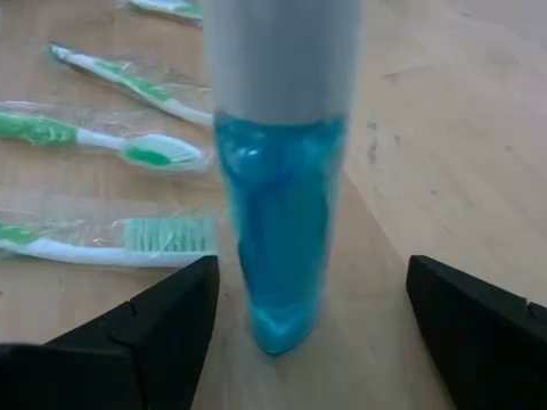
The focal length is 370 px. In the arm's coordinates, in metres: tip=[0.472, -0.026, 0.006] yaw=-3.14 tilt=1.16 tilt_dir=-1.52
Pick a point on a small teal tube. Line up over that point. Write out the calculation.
Small teal tube: at (278, 228)
Where the gripper would land: (314, 278)
Offset right in the image ≈ -0.006 m
Offset up in the image ≈ -0.021 m, ignoring height (the point only appears above the landing spot because of the viewpoint)
Image right, in the arm's axes = (cos(yaw), sin(yaw)) = (cos(-3.14), sin(-3.14)) = (-1.000, -0.002)
Image up, in the arm's axes = (-sin(yaw), cos(yaw)) = (0.002, -1.000)
Move = offset right · image right + offset up · image up = -0.006 · (-1.000, -0.002) + (-0.021) · (0.002, -1.000) = (0.006, 0.021) m
New position = tip + move = (0.472, -0.026) + (0.006, 0.021) = (0.478, -0.005) m
Distance to move = √(0.006² + 0.021²) = 0.022 m
Lined up before moving (within 0.02 m)? 0.022 ≥ 0.02, so no
